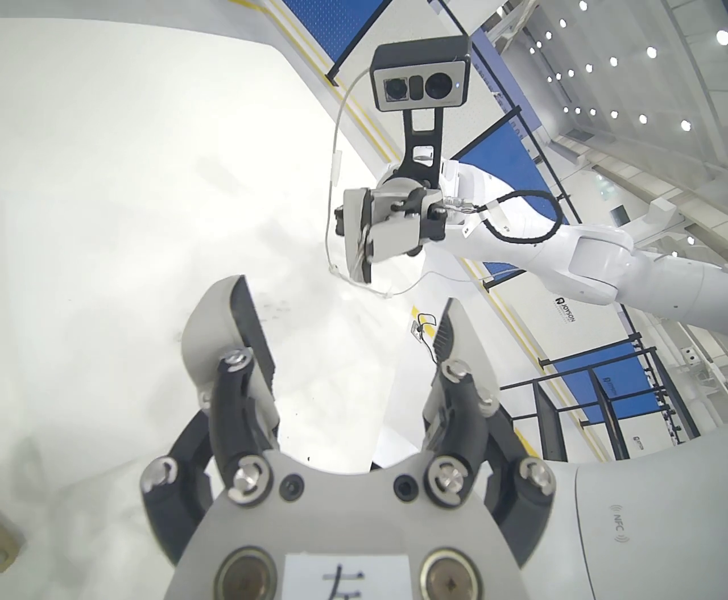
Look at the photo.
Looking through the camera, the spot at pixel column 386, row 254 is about 0.17 meters away.
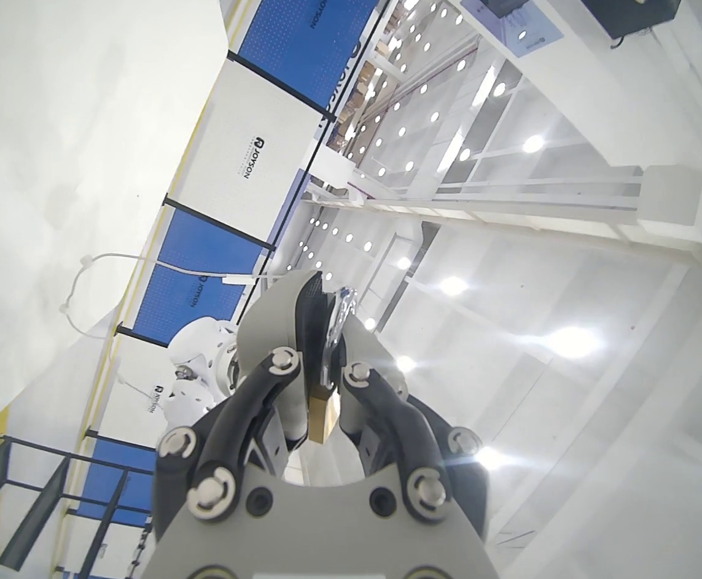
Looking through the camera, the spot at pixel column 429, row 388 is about 4.88 meters away.
